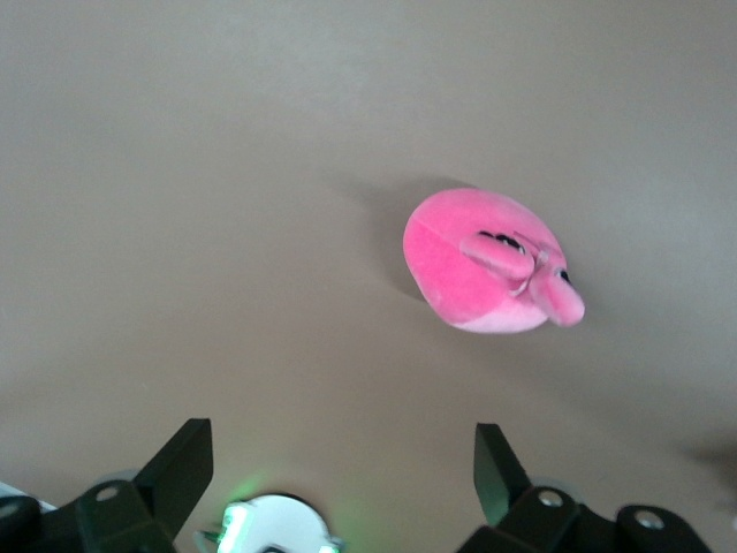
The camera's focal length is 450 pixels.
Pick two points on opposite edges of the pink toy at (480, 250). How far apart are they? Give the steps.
Real span ≈ 16.2 cm
Edge pixels: (455, 189), (515, 331)
Apparent span = sqrt((515 - 455)^2 + (331 - 189)^2) = 154 px
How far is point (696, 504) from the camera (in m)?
0.619
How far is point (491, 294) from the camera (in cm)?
42.2
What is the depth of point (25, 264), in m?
0.628
